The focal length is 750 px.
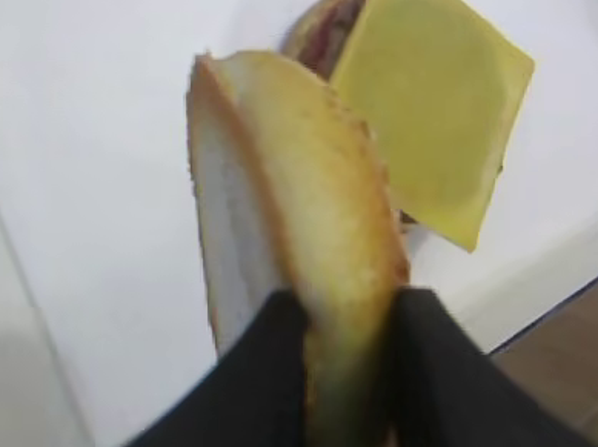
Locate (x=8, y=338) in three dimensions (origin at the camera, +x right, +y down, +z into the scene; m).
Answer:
(-0.091, 0.036, 0.245)

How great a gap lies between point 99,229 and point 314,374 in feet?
0.55

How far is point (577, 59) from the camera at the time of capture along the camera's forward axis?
0.37 m

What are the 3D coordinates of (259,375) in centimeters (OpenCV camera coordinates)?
(-0.5, 1.8, 9.0)

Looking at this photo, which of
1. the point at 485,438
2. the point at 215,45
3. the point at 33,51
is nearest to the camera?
the point at 485,438

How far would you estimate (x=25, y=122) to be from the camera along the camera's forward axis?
0.835 ft

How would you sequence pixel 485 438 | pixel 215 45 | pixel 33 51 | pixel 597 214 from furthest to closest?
pixel 597 214, pixel 215 45, pixel 33 51, pixel 485 438

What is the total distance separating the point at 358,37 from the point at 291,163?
0.16 metres

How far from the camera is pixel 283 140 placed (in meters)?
0.12

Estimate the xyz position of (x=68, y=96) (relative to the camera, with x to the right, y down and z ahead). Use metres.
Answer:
(-0.078, -0.044, 0.262)

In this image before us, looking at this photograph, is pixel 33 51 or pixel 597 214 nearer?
pixel 33 51

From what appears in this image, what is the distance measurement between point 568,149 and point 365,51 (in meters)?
0.15

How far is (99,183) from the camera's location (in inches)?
10.33

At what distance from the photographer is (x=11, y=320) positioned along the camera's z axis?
0.806 ft

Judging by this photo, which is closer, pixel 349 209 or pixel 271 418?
pixel 271 418

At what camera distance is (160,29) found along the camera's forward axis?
279mm

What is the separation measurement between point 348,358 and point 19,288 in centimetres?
17.0

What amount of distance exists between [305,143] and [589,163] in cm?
29.2

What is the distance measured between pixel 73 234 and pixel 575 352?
1296 mm

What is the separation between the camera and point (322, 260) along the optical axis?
107 mm

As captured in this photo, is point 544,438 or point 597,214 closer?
point 544,438

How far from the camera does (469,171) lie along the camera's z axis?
281mm

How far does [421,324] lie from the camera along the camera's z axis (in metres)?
0.10
